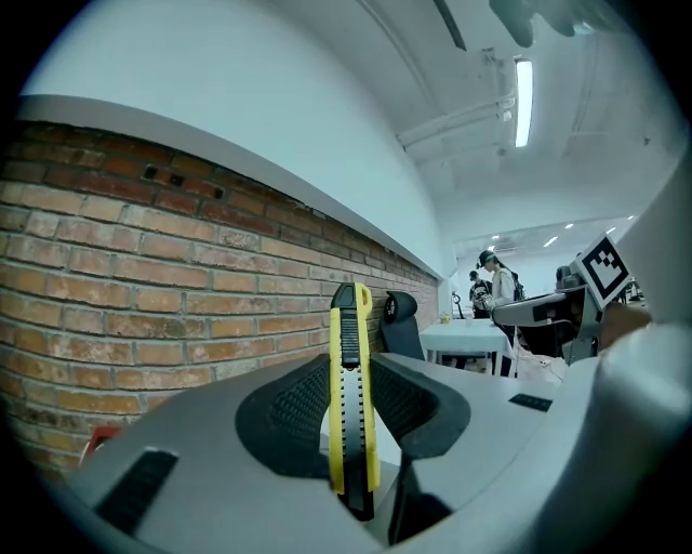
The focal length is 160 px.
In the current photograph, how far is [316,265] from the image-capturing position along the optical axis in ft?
1.92

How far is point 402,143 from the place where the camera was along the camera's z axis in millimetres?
1437

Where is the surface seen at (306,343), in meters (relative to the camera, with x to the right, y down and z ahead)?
(-0.133, 0.221, 0.512)

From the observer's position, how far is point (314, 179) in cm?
43.3

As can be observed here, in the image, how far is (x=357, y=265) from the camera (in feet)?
2.57

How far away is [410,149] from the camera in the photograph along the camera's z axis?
1.52m

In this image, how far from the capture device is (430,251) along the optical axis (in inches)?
64.68

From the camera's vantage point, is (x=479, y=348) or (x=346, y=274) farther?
(x=479, y=348)

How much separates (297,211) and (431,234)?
6.061 feet

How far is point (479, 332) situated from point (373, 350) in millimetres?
1088

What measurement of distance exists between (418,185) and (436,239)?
801 millimetres

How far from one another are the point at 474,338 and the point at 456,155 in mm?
2326

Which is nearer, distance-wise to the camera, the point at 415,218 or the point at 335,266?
the point at 335,266

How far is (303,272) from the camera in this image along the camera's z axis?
1.765 ft

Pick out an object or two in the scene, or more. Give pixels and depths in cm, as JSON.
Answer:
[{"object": "knife", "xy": [351, 411], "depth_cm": 8.4}]

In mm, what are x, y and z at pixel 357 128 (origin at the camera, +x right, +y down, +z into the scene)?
(57, -800, 700)

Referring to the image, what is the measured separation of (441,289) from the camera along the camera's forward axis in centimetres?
246.9

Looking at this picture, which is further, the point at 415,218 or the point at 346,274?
the point at 415,218
